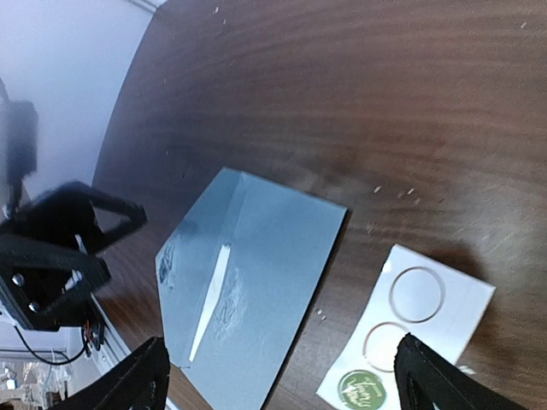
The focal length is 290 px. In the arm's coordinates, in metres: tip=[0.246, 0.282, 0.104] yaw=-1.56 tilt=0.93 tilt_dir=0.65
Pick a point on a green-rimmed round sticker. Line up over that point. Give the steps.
Green-rimmed round sticker: pixel (361, 390)
Where the gripper would land: (375, 323)
Gap right in the image ≈ -0.010 m
Gap up in the image ≈ -0.047 m
Image right, in the arm's axes = (cos(yaw), sin(yaw)) = (cos(-1.56), sin(-1.56)) = (0.011, -1.000)
Image up, in the arm's axes = (-sin(yaw), cos(yaw)) = (1.000, 0.011)
Move = gap right × image right + gap up × image up = -0.010 × (0.011, -1.000) + (-0.047) × (1.000, 0.011) = (-0.047, 0.009) m
New position = tip + move = (0.246, 0.282) + (-0.047, 0.009) = (0.199, 0.291) m
Length of the move = √((-0.047)² + 0.009²) = 0.048 m
Already lined up (within 0.02 m)? 0.048 ≥ 0.02, so no
